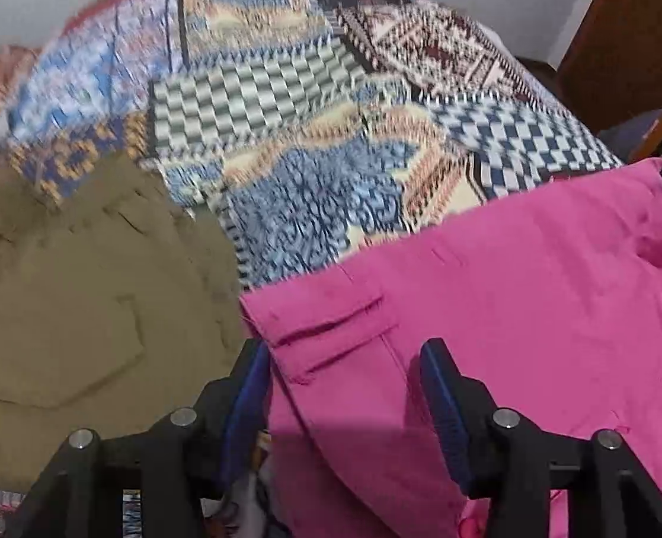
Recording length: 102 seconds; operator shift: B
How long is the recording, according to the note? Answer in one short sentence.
The recording is 102 seconds long.

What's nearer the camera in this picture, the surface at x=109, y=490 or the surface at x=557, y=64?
surface at x=109, y=490

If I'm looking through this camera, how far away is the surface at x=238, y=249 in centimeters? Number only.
22

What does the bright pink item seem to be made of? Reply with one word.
Fabric

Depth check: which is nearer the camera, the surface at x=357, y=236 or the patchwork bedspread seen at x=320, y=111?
surface at x=357, y=236

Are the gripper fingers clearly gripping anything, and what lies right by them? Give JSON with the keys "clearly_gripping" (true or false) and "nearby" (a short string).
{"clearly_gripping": false, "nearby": "pink cloth"}

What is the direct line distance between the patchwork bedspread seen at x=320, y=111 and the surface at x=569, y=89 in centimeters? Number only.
210

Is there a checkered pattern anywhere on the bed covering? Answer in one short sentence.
Yes, parts of the bed covering have a checkered pattern.

